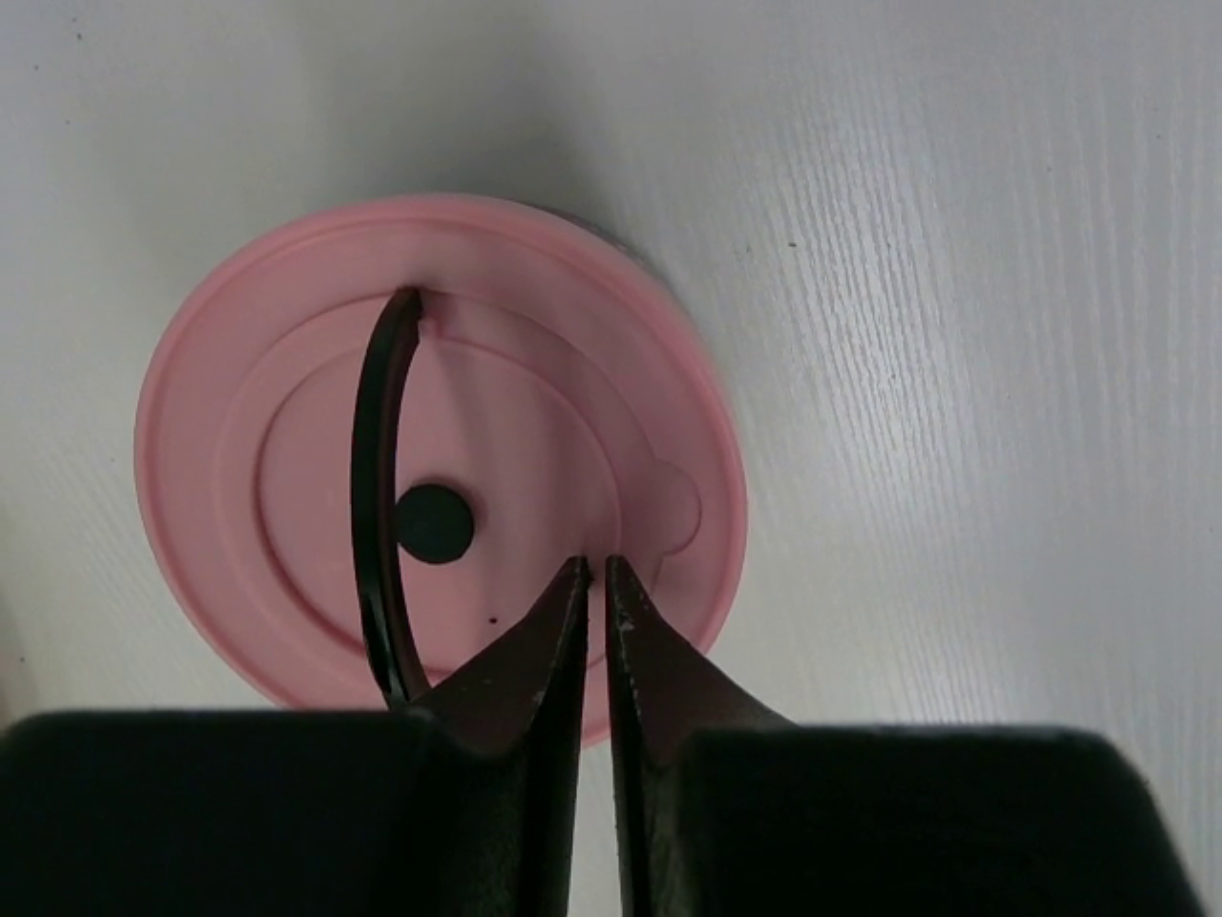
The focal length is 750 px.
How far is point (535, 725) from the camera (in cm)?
7.3
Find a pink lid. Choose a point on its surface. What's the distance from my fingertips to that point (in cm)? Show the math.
Where the fingertips would meet: pixel (592, 567), depth ≈ 14.9 cm
Pink lid: pixel (562, 402), depth ≈ 13.7 cm
Ahead = object depth − fingertip depth = 13.7 − 14.9 = -1.2 cm
Right of the fingertips ≈ -0.5 cm
Down from the fingertips ≈ -3.2 cm
Distance = √(ahead² + right² + down²) = √((-1.2)² + (-0.5)² + (-3.2)²) = 3.5 cm
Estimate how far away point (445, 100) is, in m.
0.19
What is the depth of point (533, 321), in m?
0.13
